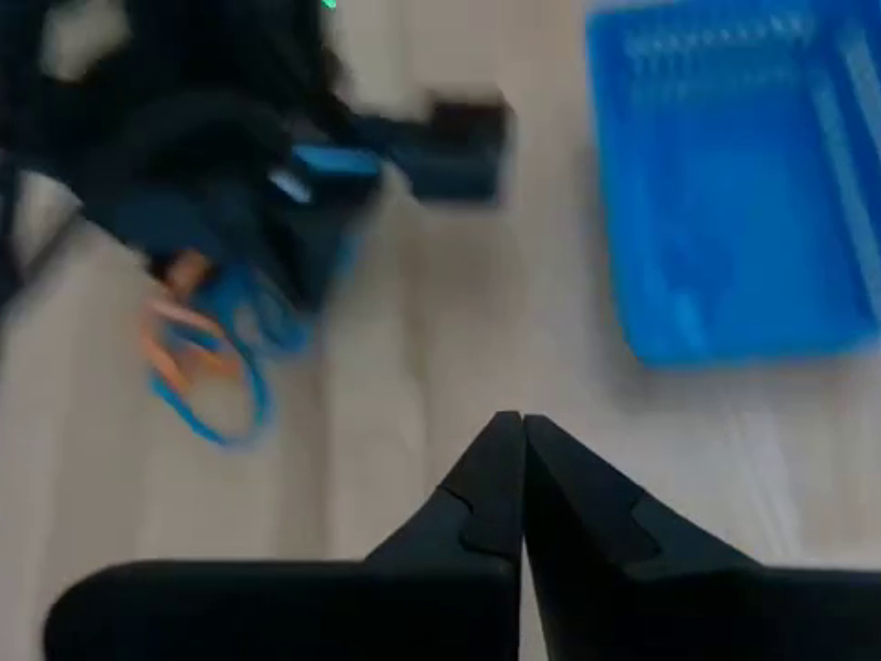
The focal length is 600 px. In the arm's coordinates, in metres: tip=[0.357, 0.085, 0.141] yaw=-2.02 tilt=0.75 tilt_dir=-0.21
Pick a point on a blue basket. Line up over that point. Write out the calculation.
Blue basket: pixel (795, 250)
Going straight down, the gripper lands at: (574, 506)
Gap right in the image ≈ 0.101 m
Gap up in the image ≈ 0.105 m
Image right, in the arm's axes = (cos(yaw), sin(yaw)) = (cos(-2.02), sin(-2.02)) = (-0.434, -0.901)
Image up, in the arm's axes = (-sin(yaw), cos(yaw)) = (0.901, -0.434)
Move = gap right · image right + gap up · image up = 0.101 · (-0.434, -0.901) + 0.105 · (0.901, -0.434) = (0.051, -0.137) m
New position = tip + move = (0.357, 0.085) + (0.051, -0.137) = (0.408, -0.052) m
Length of the move = √(0.051² + (-0.137)²) = 0.146 m
Already lined up (within 0.02 m)? 0.146 ≥ 0.02, so no
